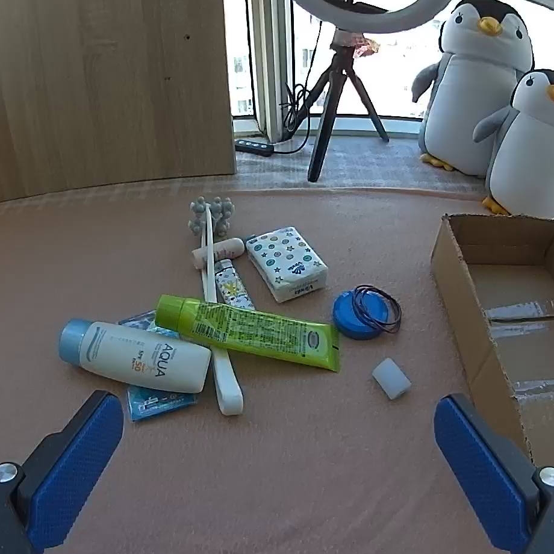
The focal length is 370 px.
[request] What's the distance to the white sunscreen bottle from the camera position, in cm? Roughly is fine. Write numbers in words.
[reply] twenty-seven centimetres
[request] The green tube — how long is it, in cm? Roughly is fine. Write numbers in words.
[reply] fifteen centimetres
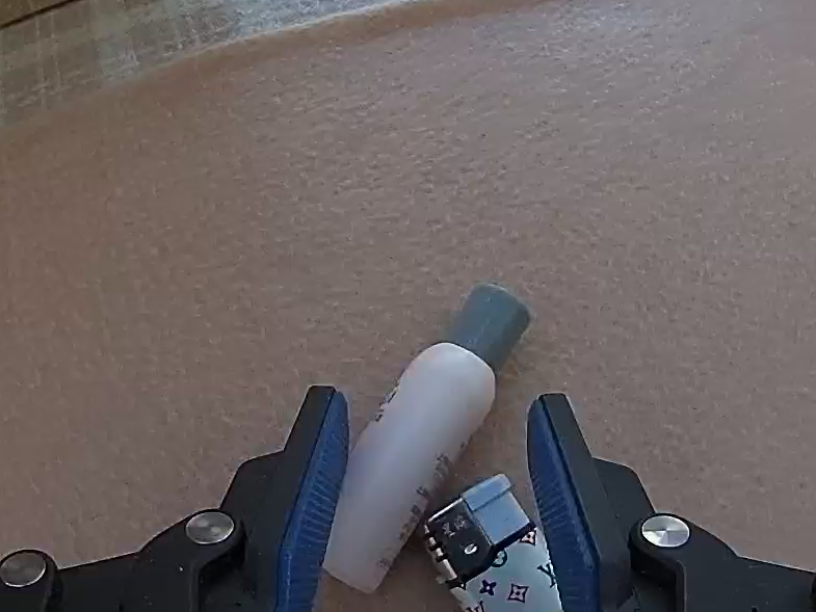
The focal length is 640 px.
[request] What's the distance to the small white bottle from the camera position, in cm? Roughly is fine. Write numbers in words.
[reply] twelve centimetres
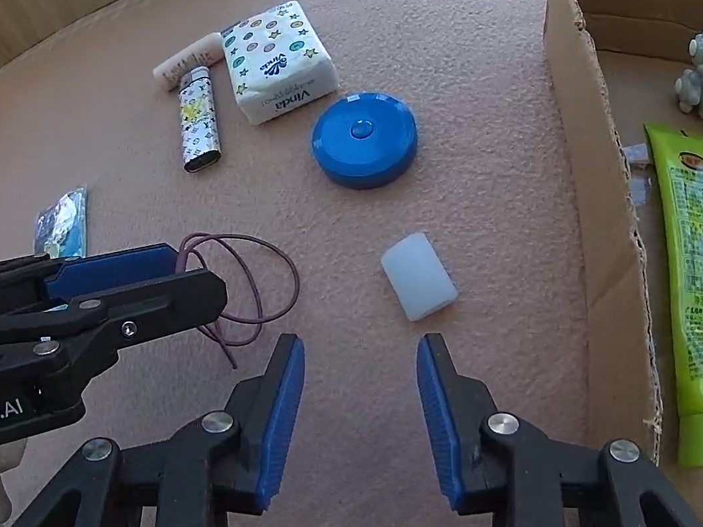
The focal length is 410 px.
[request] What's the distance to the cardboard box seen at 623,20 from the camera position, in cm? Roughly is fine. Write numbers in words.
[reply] sixteen centimetres
